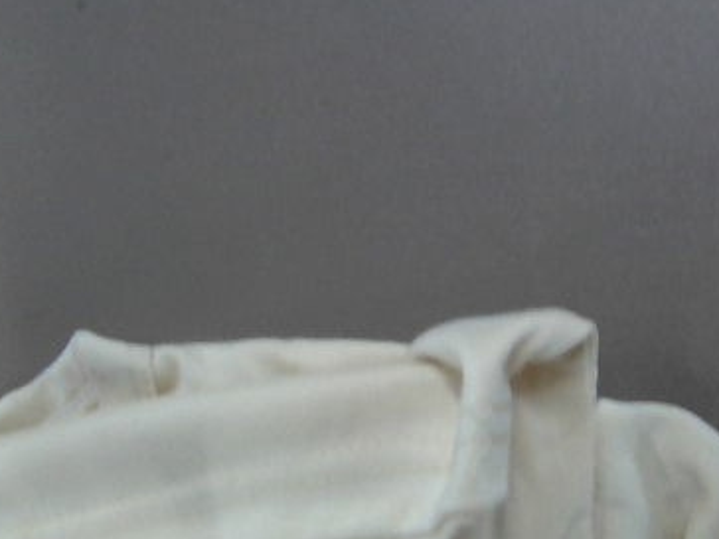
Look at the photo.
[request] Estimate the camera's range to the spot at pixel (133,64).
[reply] Close to 25.3 cm.
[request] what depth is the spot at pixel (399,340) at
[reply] It's about 22.6 cm away.
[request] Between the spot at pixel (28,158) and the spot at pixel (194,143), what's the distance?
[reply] That's roughly 5.0 cm.
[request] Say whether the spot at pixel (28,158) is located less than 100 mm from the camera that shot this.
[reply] no
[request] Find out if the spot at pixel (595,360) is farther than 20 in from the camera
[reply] no
